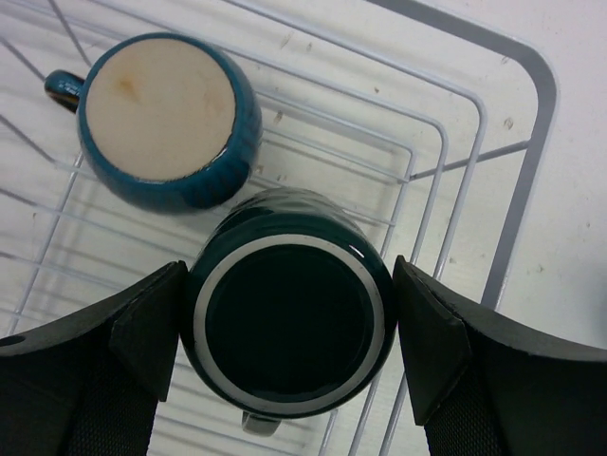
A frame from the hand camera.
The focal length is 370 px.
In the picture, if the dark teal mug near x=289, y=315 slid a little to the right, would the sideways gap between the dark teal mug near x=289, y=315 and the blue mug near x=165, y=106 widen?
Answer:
yes
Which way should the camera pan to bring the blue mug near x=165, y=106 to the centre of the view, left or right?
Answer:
left
